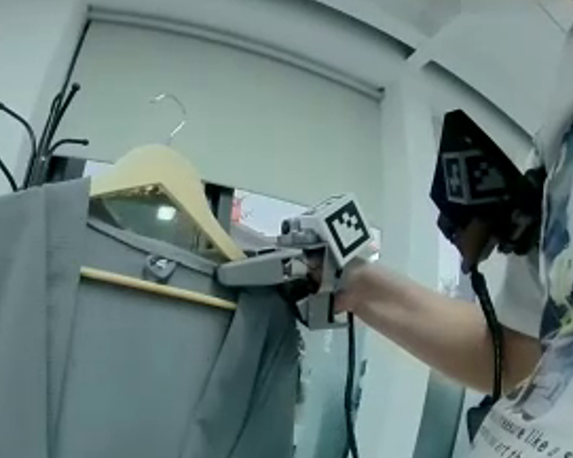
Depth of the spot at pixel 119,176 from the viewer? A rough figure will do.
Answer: Roughly 31 cm
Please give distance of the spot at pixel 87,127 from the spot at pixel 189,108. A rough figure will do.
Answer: Roughly 43 cm
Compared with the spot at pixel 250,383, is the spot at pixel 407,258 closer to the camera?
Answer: No
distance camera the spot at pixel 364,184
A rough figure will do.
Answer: Roughly 164 cm
